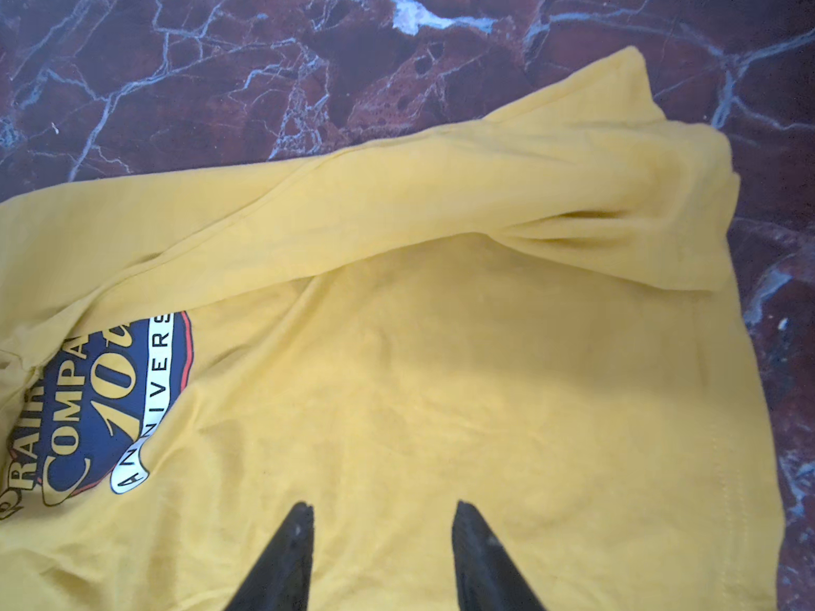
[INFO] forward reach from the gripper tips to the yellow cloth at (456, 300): 4.7 inches
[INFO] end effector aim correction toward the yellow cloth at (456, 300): 1.8 inches to the right, 0.2 inches up
